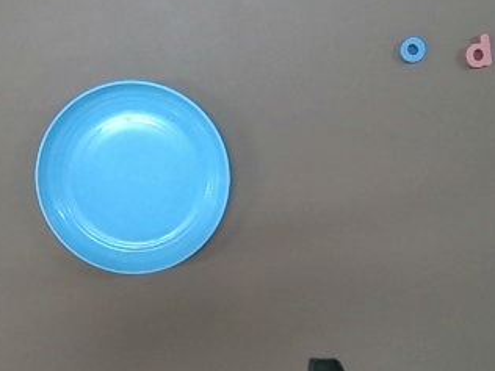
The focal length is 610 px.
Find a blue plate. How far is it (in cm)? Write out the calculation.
Location: (133, 176)
Edge pixels: (35, 178), (231, 178)
Span in pixels = 231 - 35 = 196 px
Physical span: about 19.8 cm
Distance = focal length * physical span / span in pixels = 610 * 19.8 / 196 = 61.6 cm
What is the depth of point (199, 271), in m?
0.641
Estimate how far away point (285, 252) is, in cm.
63.6
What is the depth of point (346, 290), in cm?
63.7
